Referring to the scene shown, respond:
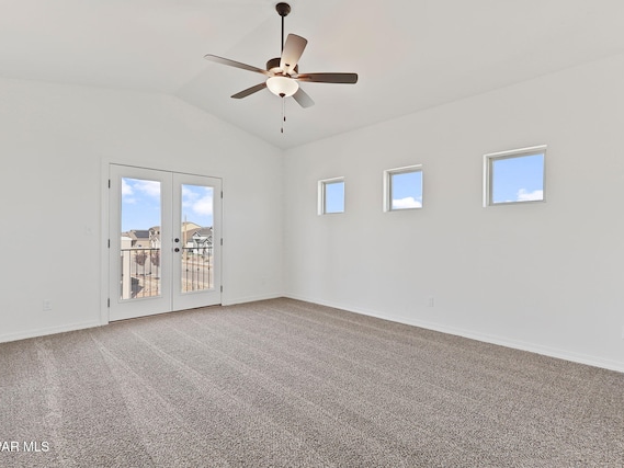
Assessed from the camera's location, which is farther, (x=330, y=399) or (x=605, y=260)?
(x=605, y=260)

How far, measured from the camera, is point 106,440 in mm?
2059

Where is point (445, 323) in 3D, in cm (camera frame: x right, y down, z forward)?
(168, 112, 418)

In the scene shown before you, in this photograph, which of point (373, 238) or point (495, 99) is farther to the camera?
point (373, 238)

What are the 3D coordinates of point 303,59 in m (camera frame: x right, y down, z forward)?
(-0.09, -1.90, 3.69)

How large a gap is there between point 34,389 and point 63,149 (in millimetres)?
2907

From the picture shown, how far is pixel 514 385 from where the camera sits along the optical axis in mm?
2699

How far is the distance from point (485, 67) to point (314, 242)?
11.8ft

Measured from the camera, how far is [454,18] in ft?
9.33

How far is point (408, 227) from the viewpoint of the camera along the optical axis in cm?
455

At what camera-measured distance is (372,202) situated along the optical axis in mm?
5010

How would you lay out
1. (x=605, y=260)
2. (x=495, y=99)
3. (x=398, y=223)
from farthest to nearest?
1. (x=398, y=223)
2. (x=495, y=99)
3. (x=605, y=260)

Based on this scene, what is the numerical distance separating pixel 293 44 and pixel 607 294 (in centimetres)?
348

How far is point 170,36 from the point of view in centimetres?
340

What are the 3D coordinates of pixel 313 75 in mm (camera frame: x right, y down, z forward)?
(13, -1257, 2673)

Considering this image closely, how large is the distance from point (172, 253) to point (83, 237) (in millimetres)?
1148

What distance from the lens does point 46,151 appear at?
4.19 m

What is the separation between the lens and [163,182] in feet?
16.8

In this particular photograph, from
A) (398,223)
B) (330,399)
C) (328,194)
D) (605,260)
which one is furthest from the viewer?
(328,194)

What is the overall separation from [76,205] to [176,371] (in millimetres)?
2722

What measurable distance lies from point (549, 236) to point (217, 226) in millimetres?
4601

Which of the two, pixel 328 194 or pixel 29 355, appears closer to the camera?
pixel 29 355

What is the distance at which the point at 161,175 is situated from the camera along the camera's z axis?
16.7 ft
